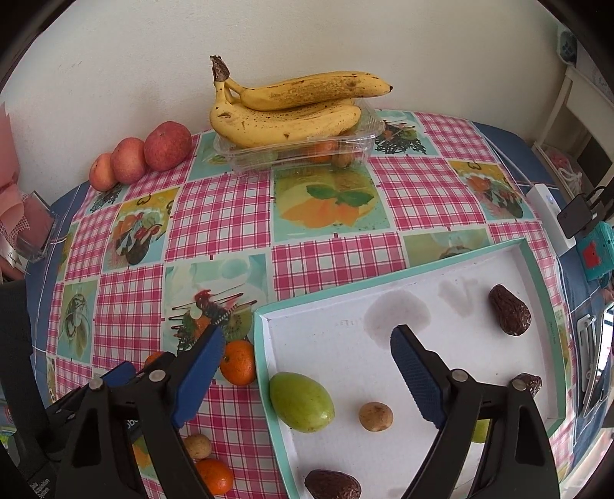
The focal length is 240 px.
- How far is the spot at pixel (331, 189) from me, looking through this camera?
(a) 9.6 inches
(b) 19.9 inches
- a
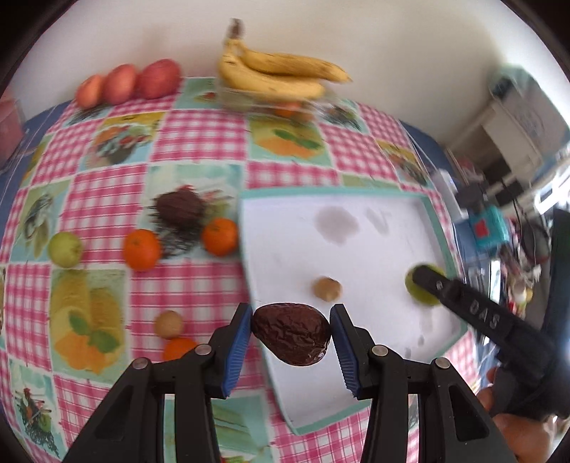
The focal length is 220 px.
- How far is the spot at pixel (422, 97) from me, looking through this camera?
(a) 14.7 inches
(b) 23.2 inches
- a
